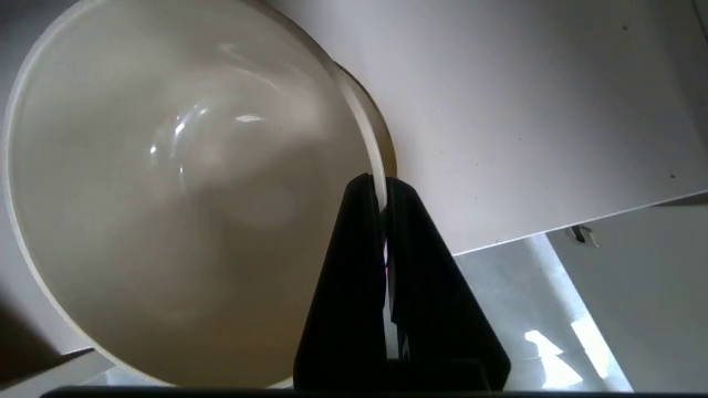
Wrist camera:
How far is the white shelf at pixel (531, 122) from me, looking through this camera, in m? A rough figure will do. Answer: 0.19 meters.
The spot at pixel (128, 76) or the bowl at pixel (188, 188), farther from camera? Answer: The bowl at pixel (188, 188).
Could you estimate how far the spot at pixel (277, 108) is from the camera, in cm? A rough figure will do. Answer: 17 centimeters.
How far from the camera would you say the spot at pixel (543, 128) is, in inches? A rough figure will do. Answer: 7 inches.
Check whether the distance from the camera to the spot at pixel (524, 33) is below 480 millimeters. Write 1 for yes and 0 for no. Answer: 1
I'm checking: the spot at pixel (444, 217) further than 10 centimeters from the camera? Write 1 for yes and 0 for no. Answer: 1
